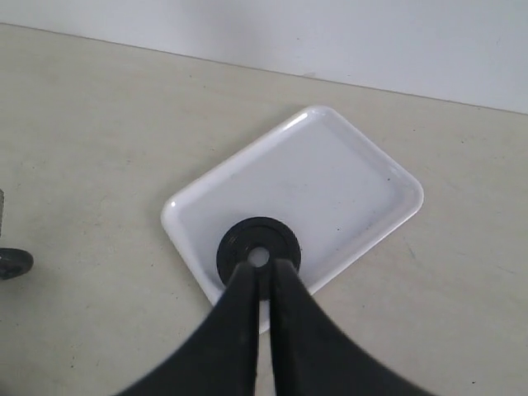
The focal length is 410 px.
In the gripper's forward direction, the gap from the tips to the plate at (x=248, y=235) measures 31.3 cm.
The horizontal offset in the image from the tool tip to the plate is 1.2 cm left.
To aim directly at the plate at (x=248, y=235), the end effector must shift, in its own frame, down.
